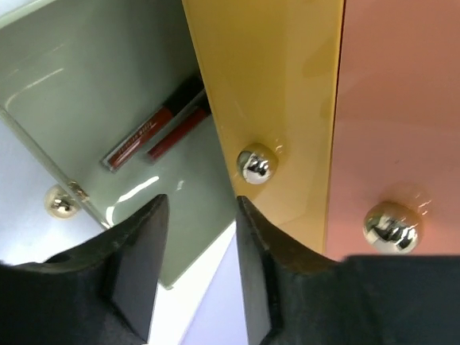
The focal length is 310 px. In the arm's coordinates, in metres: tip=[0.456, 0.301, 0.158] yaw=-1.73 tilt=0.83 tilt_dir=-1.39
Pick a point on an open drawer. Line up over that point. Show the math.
Open drawer: at (47, 76)
Going straight down, the gripper lands at: (71, 110)
Error right in the picture ~ -0.010 m
Error up in the picture ~ 0.029 m
Picture right, in the arm's axes = (cos(yaw), sin(yaw)) = (cos(-1.73), sin(-1.73)) = (-0.159, -0.987)
Picture up, in the arm's axes = (-sin(yaw), cos(yaw)) = (0.987, -0.159)
Move = error right * picture right + error up * picture up = -0.010 * (-0.159, -0.987) + 0.029 * (0.987, -0.159) = (0.030, 0.005) m
Target = tip + move = (0.456, 0.301) + (0.030, 0.005) = (0.486, 0.306) m
Distance to move = sqrt(0.030**2 + 0.005**2) = 0.030 m
Lined up before the move (within 0.02 m)? 0.030 >= 0.02, so no
